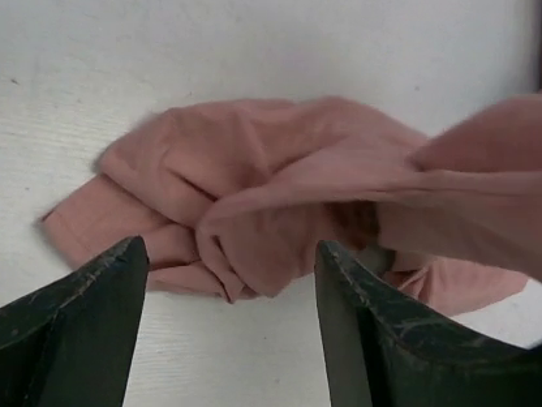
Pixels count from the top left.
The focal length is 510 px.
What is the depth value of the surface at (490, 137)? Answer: Measured from the camera, the surface at (490, 137) is 25.4 centimeters away.
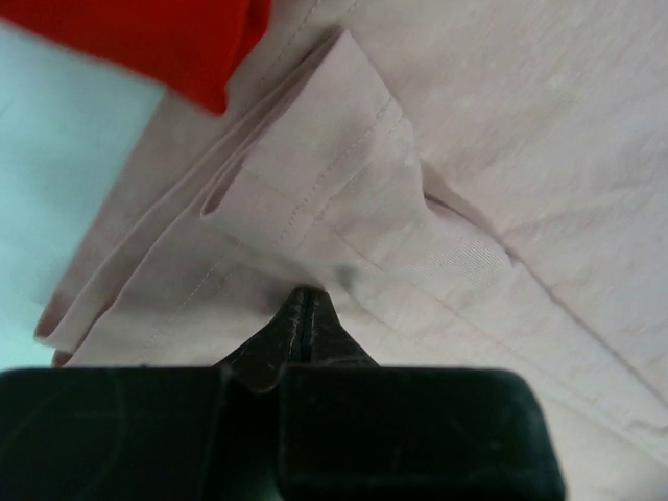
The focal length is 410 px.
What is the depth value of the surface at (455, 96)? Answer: Measured from the camera, the surface at (455, 96) is 12.0 centimeters away.
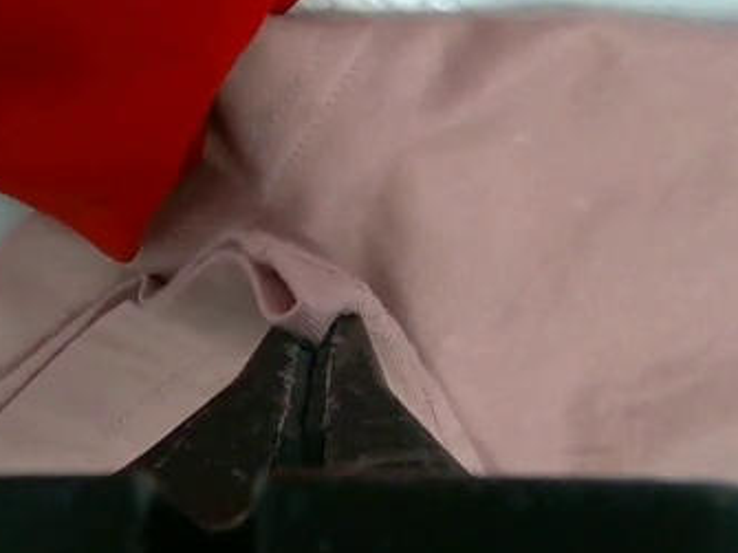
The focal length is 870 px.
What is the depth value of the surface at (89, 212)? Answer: Measured from the camera, the surface at (89, 212) is 14.5 centimeters away.
